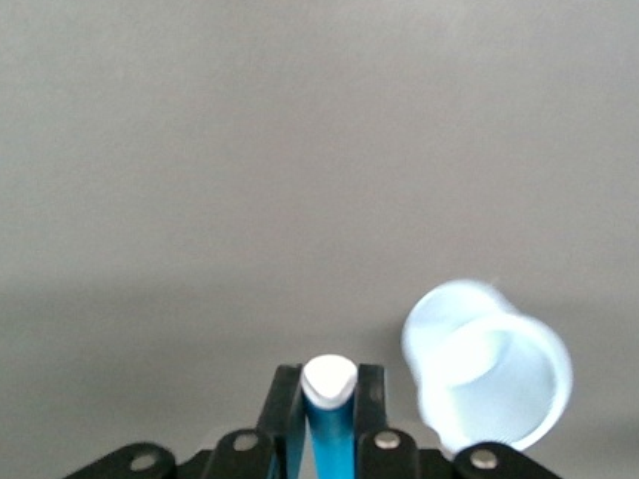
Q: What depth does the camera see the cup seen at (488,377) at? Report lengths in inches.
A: 17.1 in
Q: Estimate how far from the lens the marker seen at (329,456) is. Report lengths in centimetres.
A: 15.6 cm
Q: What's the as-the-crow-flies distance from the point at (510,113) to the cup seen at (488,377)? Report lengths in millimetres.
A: 199 mm
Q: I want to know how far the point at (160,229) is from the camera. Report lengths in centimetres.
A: 42.2 cm
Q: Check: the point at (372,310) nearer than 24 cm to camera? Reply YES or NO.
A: NO
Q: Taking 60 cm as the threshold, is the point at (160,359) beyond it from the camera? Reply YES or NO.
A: NO
